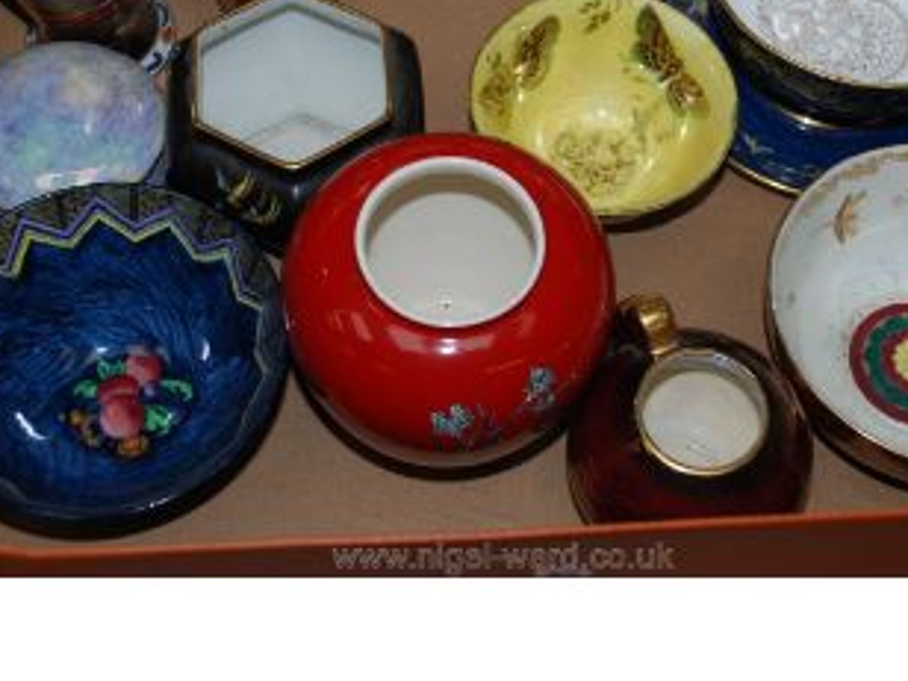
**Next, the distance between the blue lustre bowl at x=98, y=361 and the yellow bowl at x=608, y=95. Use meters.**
approx 0.240 meters

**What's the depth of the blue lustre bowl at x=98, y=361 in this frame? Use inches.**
Its depth is about 36.6 inches.

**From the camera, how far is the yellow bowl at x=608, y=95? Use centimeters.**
Around 99.2 centimeters.

